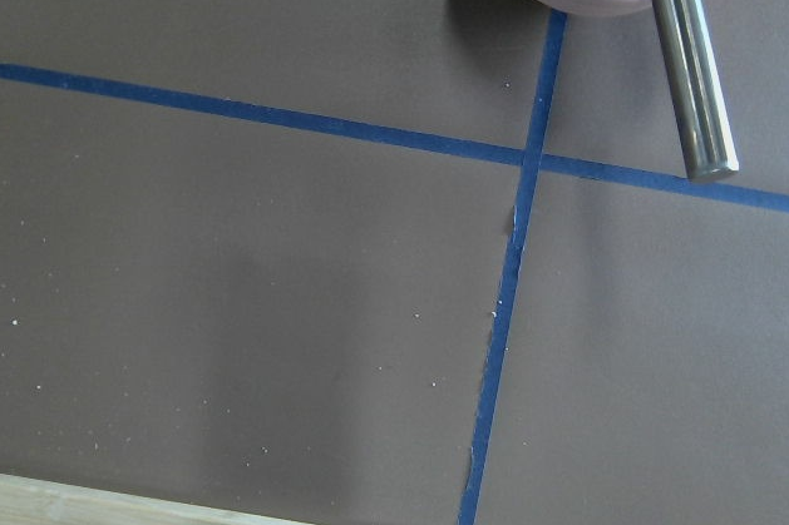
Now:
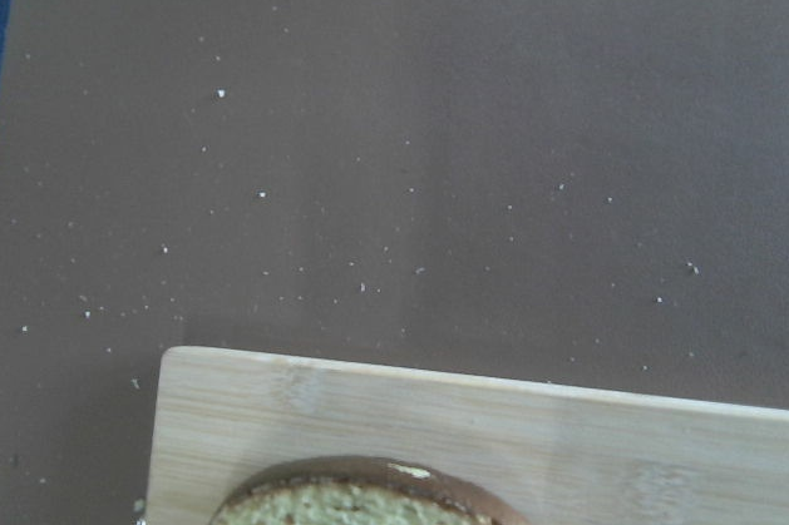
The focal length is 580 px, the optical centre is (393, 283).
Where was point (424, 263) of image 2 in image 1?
[131, 436]
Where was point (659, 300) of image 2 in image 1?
[247, 465]
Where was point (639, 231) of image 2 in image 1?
[240, 429]
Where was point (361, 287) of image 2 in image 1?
[95, 446]
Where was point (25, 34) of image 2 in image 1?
out of view
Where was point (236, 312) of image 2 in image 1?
[20, 454]
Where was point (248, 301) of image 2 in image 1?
[28, 448]
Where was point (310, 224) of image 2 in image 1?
[67, 408]
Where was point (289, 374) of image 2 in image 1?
[46, 499]
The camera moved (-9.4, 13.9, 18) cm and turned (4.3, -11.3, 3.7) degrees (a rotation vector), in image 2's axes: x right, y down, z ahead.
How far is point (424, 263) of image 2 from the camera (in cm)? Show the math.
Same point in image 1: (131, 436)
Lens distortion: small
Without the rotation = (131, 436) rotated by (-4.3, 11.3, -3.7) degrees = (266, 485)
Parallax in y = 485 − 263 = 222 px
Pixels from centre = 485 − 283 = 202 px
Depth = (focal length × move down − pixels from centre × move ahead) / parallax = (580 × 13.9 − 202 × 18) / 222 = (8062 − 3636) / 222 = 4426 / 222 = 19.9 cm
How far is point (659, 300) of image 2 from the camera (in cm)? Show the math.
Same point in image 1: (247, 465)
Lens distortion: small
Without the rotation = (247, 465) rotated by (-4.3, 11.3, -3.7) degrees = (375, 514)
Parallax in x = 375 − 659 = -284 px
Pixels from centre = 375 − 393 = -18 px
Depth = (focal length × move right − pixels from centre × move ahead) / parallax = (580 × (-9.4) − (-18) × 18) / (-284) = (-5452 − (-324)) / (-284) = -5128 / (-284) = 18.1 cm
